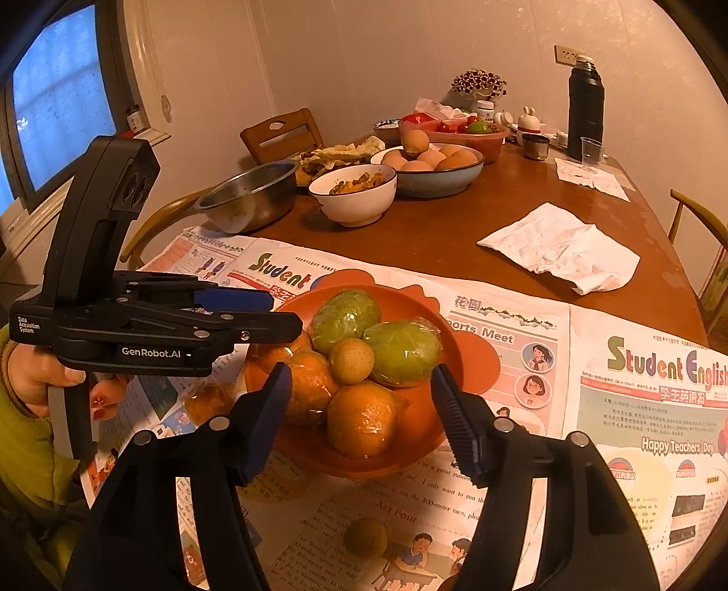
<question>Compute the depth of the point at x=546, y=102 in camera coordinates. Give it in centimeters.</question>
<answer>64.4 centimeters.</answer>
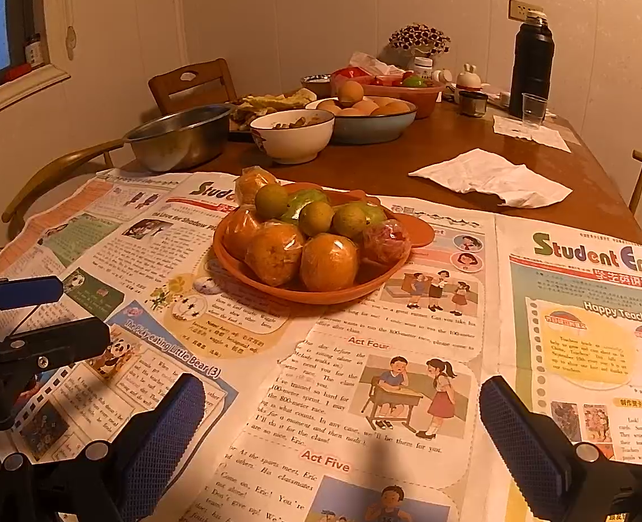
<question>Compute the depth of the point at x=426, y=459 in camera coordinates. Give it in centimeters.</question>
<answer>13.9 centimeters.</answer>
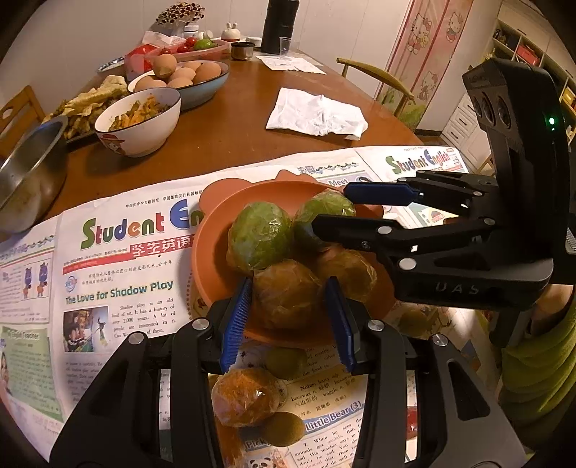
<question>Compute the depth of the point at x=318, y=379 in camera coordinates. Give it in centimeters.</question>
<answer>12.7 centimeters.</answer>
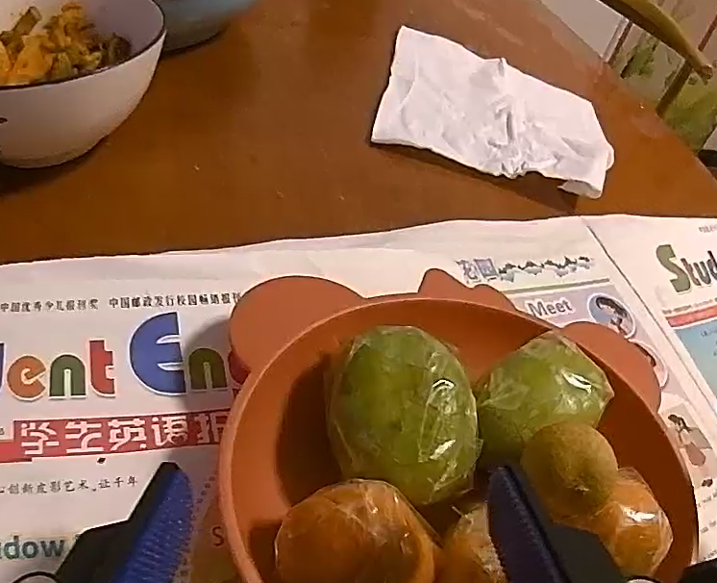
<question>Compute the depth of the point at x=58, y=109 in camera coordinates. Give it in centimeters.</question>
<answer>19.6 centimeters.</answer>
